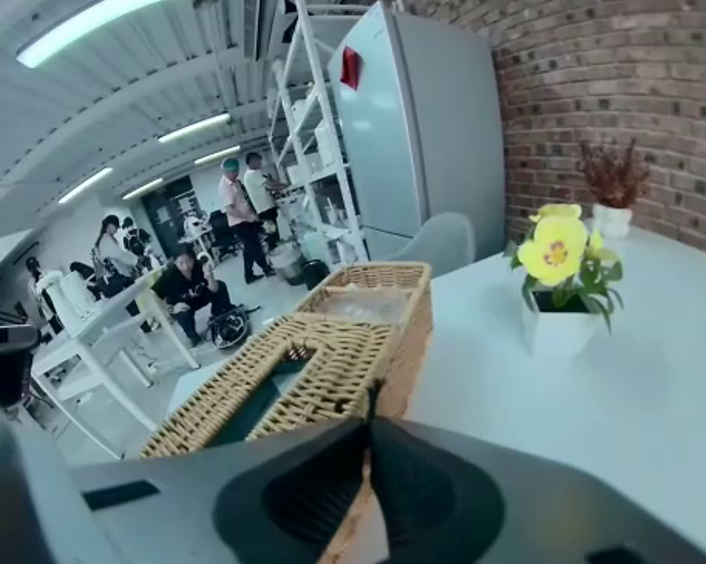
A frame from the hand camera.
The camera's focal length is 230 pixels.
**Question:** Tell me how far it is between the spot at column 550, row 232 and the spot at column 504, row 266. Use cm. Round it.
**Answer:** Just about 29 cm.

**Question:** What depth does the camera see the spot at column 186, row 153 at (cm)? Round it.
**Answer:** 481 cm.

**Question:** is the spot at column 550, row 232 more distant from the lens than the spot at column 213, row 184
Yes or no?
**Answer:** no

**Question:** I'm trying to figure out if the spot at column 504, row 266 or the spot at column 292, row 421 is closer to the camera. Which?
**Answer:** The spot at column 292, row 421, it seems.

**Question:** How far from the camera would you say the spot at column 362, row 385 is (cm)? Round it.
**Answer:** 13 cm or so.

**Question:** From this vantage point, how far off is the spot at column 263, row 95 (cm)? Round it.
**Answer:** I'd say 374 cm.

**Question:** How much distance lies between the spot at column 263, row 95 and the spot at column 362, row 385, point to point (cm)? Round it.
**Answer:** About 540 cm apart.

